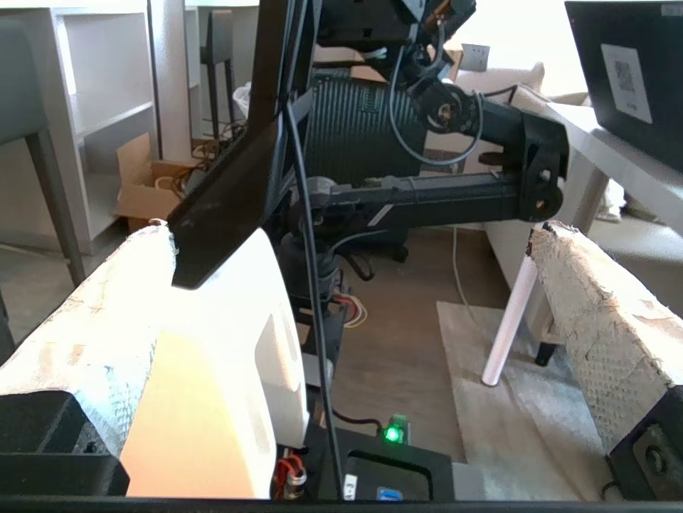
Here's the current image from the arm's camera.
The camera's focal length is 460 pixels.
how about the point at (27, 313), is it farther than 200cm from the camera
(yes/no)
no
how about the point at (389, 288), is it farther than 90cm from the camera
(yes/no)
yes
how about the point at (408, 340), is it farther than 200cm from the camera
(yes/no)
no
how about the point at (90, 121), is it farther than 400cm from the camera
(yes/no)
no
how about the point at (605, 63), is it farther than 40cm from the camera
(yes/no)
yes
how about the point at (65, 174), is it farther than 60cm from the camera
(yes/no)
yes
